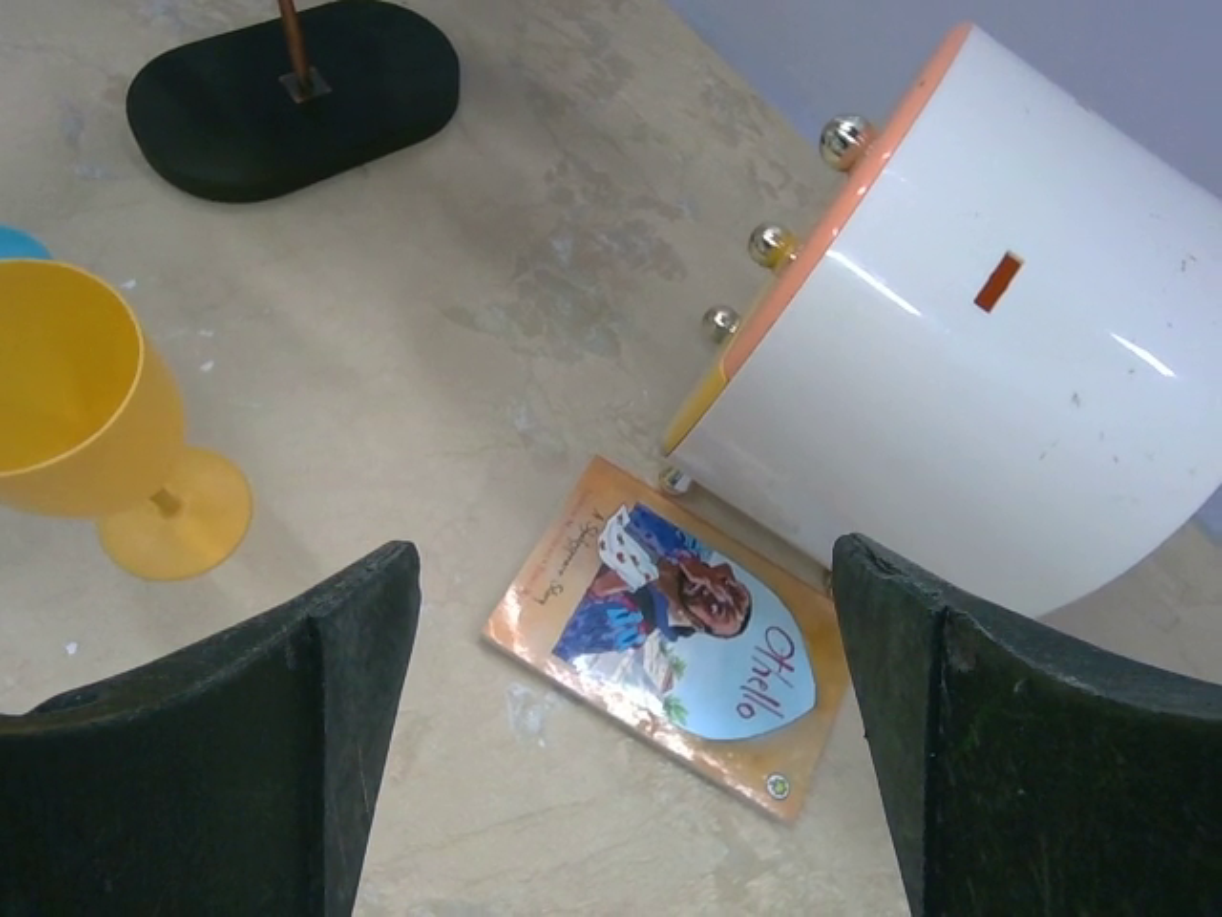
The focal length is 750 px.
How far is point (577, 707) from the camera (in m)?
0.410
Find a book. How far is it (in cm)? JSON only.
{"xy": [642, 610], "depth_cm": 43.0}
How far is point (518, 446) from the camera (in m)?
0.458
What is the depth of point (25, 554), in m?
0.378
